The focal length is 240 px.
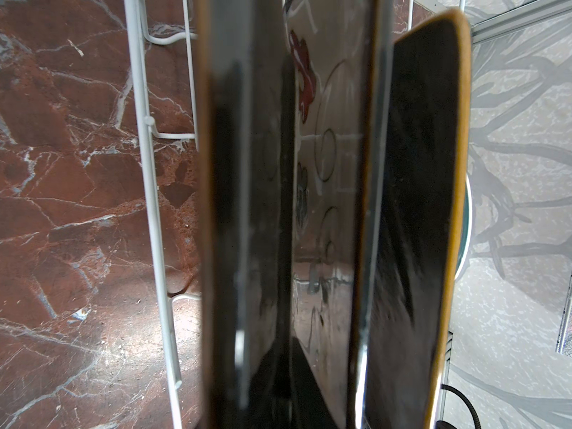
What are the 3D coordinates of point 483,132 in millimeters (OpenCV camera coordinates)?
(480, -189, 629)

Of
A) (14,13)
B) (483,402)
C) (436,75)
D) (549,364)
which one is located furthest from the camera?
(483,402)

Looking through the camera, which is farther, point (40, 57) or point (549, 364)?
point (549, 364)

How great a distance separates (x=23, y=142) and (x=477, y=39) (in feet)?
2.769

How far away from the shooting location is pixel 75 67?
0.173 m

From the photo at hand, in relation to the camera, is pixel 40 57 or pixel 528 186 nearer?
pixel 40 57

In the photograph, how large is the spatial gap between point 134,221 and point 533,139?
0.776 metres

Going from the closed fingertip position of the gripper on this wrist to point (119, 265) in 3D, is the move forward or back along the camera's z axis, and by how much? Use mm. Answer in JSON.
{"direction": "forward", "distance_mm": 115}

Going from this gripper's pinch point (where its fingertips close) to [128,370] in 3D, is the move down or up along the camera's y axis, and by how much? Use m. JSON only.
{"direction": "down", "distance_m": 0.094}

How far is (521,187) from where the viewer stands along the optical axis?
590 mm

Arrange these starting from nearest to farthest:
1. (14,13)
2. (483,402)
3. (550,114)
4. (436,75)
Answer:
(436,75), (14,13), (550,114), (483,402)

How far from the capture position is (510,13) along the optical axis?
544 mm

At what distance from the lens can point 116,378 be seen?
22.0 centimetres

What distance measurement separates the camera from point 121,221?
0.205 metres

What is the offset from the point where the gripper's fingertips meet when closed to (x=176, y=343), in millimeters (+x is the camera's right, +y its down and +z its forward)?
(-111, 79, 157)

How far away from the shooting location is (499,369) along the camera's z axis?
66.1cm

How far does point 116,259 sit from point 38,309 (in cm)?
6.3

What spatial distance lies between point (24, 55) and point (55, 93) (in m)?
0.026

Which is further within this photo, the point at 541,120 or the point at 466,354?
the point at 466,354

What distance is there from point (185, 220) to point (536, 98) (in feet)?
2.448

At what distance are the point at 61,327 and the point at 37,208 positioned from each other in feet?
0.313

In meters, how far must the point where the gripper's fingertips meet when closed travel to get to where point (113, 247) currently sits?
0.185

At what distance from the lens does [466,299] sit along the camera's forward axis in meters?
0.701

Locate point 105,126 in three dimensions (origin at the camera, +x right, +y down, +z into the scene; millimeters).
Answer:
(-151, -69, 189)

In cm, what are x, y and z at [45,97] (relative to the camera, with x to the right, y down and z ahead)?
(-17.9, -8.1, 16.5)

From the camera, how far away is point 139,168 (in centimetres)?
20.8

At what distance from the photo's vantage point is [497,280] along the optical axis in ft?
2.107
